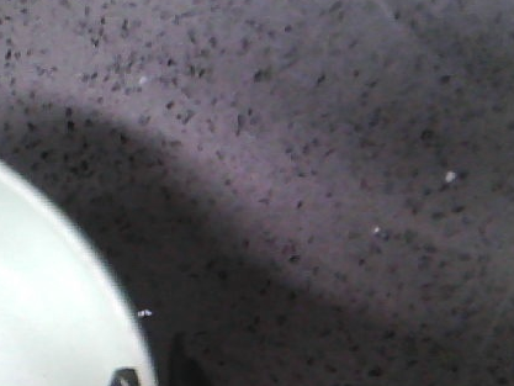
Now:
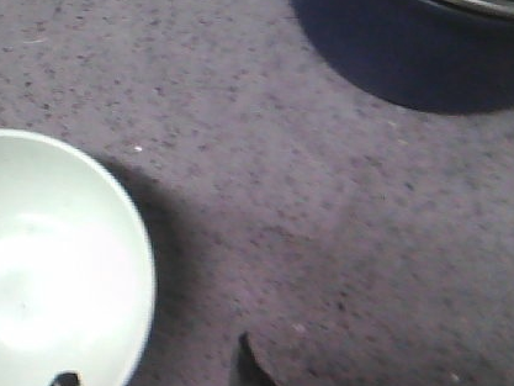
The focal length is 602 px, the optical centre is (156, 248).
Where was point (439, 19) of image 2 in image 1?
out of view
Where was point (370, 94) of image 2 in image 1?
out of view
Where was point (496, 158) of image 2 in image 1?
out of view
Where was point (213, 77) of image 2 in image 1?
out of view
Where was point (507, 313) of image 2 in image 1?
out of view
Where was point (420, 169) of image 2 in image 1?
out of view
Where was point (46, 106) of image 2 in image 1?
out of view
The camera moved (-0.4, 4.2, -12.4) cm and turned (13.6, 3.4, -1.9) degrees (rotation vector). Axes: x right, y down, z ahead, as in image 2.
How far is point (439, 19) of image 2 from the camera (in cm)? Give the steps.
Match in image 1: out of view, so can't triangulate
Depth by eye ≈ 21.4 cm
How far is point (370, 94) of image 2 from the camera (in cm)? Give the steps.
Match in image 1: out of view, so can't triangulate
Depth by eye ≈ 27.7 cm
